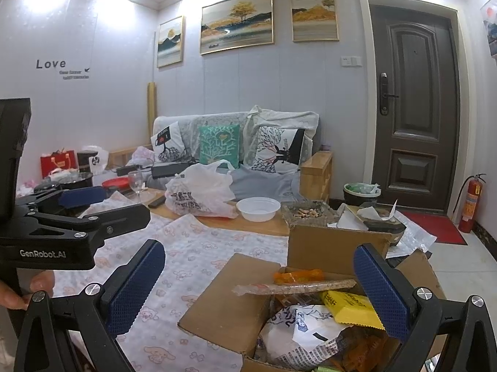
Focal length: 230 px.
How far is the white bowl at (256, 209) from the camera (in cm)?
73.0
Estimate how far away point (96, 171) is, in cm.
160.9
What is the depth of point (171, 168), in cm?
182.1
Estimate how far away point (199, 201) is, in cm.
64.9
